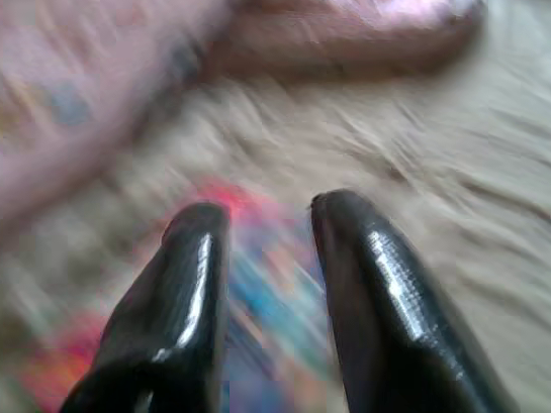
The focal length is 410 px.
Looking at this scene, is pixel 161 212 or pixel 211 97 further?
pixel 211 97

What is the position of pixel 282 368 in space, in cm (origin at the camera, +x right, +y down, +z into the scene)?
(0.4, 10.5, 26.4)

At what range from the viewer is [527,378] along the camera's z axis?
275 mm

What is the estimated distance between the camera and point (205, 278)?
6.5 cm

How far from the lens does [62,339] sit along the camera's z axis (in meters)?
0.269

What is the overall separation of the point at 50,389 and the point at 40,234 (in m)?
0.125

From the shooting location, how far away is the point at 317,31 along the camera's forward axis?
51.3 centimetres

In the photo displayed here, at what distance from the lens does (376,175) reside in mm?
414

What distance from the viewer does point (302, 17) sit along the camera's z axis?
19.99 inches

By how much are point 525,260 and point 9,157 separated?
462 mm

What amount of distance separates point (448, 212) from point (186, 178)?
0.819 ft

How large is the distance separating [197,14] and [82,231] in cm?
28.2

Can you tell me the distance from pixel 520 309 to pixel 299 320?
6.72 inches

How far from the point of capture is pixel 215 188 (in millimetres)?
385

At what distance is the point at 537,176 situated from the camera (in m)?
0.432

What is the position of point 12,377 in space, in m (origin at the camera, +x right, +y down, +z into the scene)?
(-0.169, 0.109, 0.254)

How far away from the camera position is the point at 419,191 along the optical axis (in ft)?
1.312

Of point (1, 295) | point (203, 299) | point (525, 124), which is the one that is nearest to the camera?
point (203, 299)

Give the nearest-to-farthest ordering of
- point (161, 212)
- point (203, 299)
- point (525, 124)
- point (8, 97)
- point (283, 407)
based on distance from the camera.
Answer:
1. point (203, 299)
2. point (283, 407)
3. point (161, 212)
4. point (8, 97)
5. point (525, 124)

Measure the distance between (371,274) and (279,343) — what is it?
0.225 meters

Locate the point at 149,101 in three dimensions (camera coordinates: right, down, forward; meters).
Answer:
(-0.124, -0.103, 0.389)

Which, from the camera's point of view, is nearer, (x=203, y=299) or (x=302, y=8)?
(x=203, y=299)

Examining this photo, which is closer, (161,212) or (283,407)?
(283,407)
